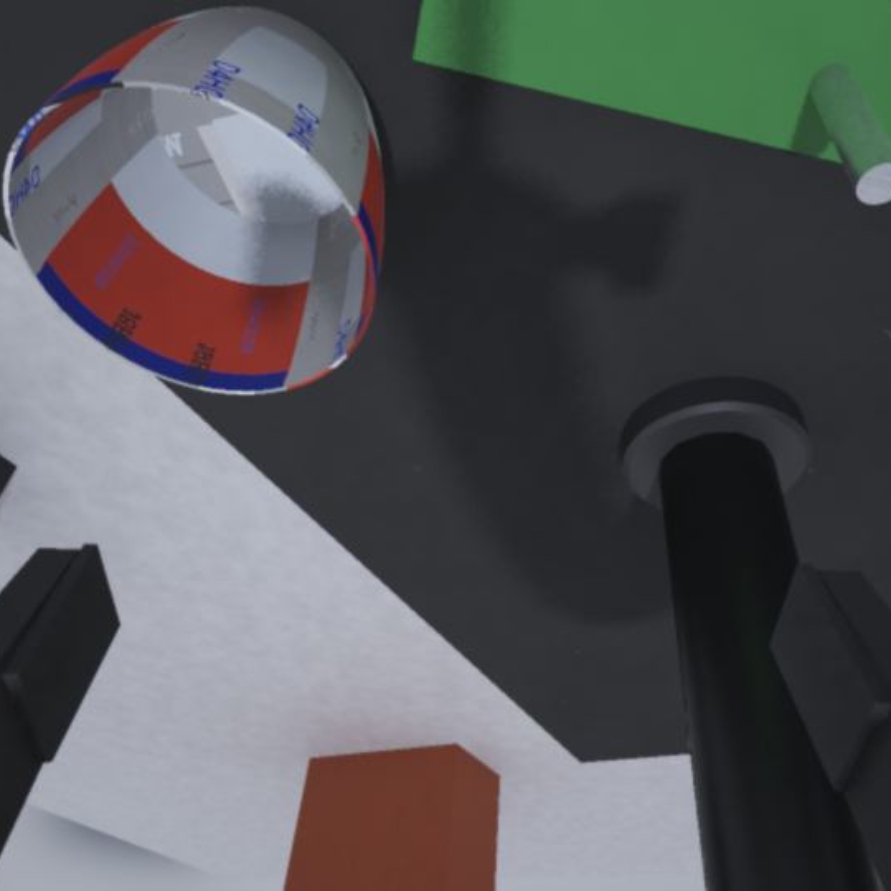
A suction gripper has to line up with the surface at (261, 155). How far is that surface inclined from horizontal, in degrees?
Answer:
0
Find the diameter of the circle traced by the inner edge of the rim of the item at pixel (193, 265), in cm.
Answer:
11
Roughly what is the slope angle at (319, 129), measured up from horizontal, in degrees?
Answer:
87
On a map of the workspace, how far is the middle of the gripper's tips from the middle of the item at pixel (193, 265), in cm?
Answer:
10
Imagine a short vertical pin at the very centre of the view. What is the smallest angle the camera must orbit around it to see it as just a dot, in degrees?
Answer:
50
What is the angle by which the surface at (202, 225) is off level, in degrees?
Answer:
75
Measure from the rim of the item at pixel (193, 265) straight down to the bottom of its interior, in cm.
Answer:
9
